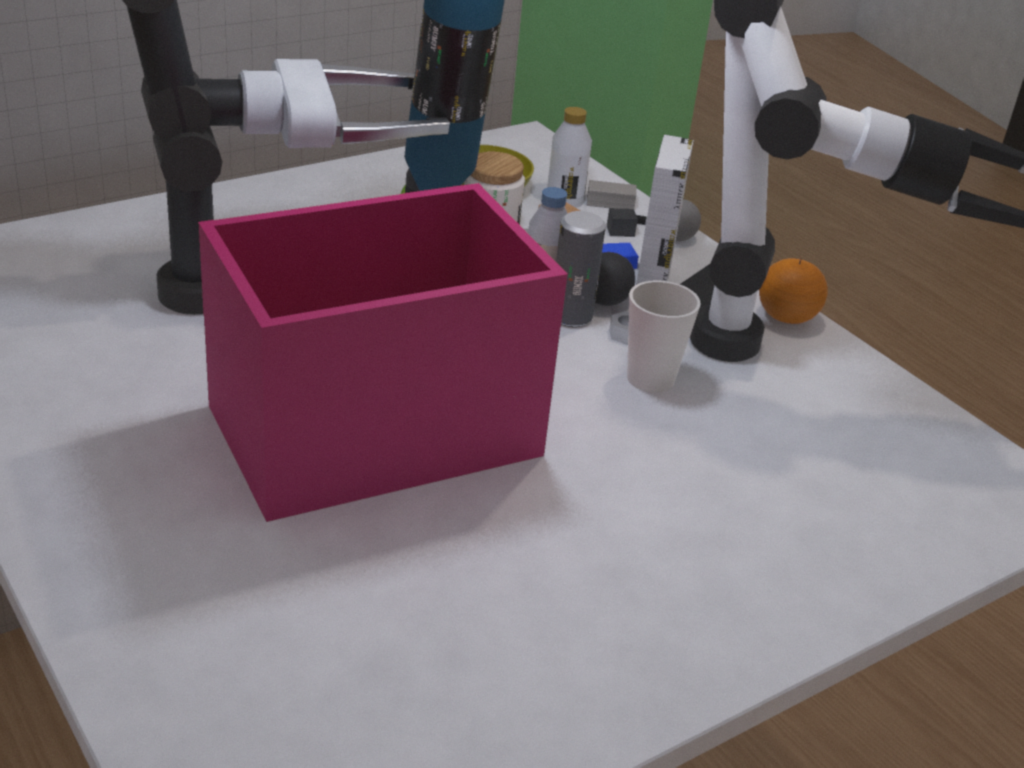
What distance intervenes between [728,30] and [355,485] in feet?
1.969

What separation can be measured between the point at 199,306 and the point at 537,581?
56.8cm

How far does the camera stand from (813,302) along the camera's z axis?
160.2 cm

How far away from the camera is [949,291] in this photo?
336.1 cm

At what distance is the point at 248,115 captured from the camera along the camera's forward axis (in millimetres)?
1440

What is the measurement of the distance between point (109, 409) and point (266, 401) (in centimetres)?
28.6

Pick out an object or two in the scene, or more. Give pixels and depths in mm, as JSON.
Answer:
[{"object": "can", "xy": [580, 264], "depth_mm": 1540}, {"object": "bottle", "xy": [452, 88], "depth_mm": 1478}]

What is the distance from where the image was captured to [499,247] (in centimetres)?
135.4

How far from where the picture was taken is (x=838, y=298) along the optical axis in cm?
328.2

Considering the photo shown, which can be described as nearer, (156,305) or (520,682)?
(520,682)

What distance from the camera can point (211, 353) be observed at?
1.337 meters

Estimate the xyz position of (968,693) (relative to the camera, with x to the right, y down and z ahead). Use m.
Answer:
(0.767, 0.520, 2.214)

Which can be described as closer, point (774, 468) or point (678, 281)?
point (774, 468)

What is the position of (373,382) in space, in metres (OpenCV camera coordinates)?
(-0.128, -0.001, 1.221)

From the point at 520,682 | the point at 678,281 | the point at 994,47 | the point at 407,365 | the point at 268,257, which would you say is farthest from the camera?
the point at 994,47

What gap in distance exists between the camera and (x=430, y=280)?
142.6cm

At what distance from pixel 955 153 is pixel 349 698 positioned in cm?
80.3

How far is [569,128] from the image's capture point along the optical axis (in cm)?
179.6
